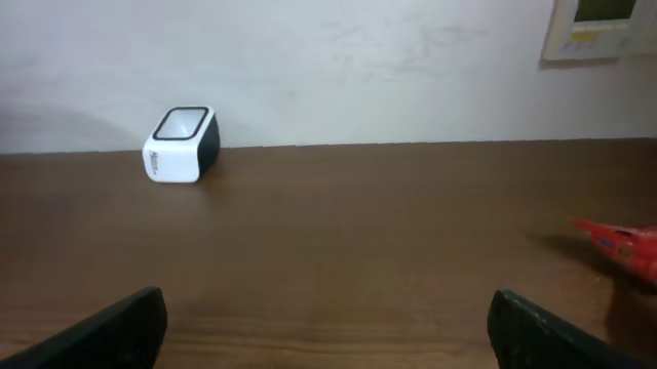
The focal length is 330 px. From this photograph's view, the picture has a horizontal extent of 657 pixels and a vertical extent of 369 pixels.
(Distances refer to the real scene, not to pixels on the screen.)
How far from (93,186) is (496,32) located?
69.2 centimetres

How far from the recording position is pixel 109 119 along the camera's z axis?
2.080 ft

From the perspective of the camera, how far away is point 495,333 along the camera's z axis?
9.1 cm

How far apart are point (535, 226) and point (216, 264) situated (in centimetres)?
37.0

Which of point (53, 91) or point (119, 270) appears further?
point (53, 91)

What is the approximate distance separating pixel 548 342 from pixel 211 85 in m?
0.618

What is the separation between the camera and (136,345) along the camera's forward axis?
0.267ft

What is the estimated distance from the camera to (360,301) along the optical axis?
0.306 m

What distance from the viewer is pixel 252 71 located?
0.580m

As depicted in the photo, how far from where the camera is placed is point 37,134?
655mm

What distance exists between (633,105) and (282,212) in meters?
0.639

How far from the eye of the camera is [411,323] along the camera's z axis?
28.3 cm

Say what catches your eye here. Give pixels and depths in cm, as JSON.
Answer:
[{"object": "pale wall", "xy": [329, 62], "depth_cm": 56.8}, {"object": "scanner", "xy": [181, 146], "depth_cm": 49.9}]

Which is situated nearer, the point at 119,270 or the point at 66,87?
the point at 119,270

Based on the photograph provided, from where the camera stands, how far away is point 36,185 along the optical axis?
0.542m

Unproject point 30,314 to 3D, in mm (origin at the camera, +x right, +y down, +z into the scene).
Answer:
(-276, 123, 309)

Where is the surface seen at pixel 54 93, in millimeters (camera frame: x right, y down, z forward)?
(-504, -167, 614)

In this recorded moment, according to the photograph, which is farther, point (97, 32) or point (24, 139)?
point (24, 139)
